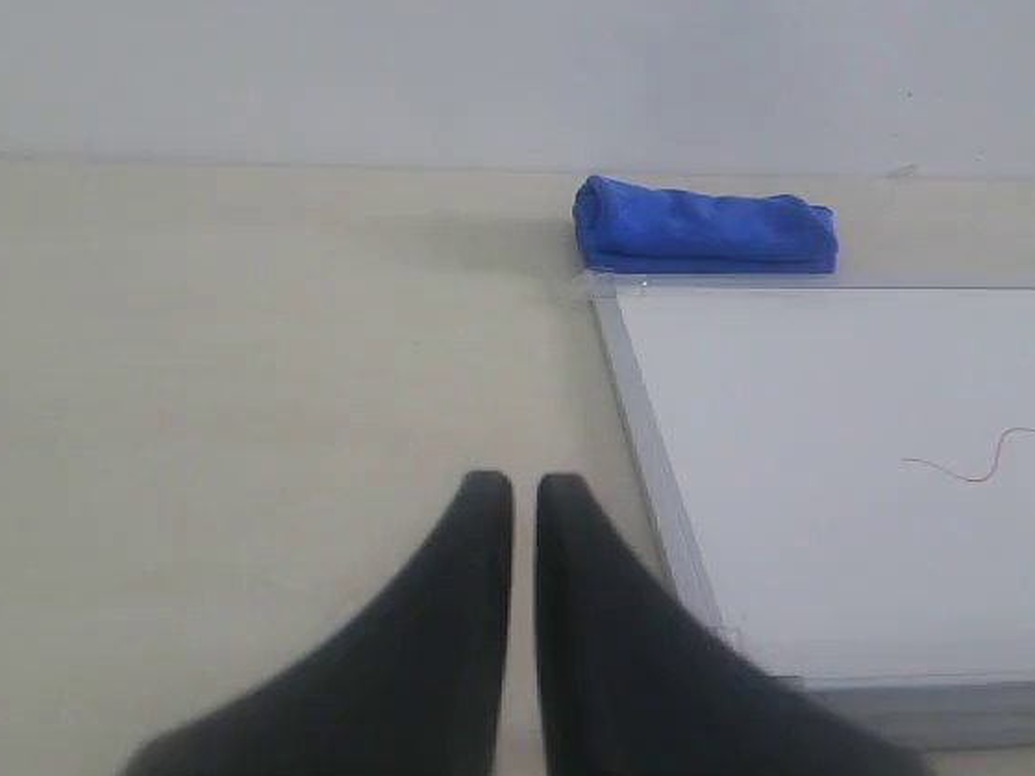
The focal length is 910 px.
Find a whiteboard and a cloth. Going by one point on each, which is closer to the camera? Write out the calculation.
Whiteboard: pixel (837, 462), depth ~ 42.6 cm
Cloth: pixel (708, 228), depth ~ 56.0 cm
Comparison: 42.6 < 56.0
Closer to the camera: whiteboard
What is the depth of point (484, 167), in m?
0.693
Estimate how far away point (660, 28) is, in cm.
63.8
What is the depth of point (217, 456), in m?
0.410
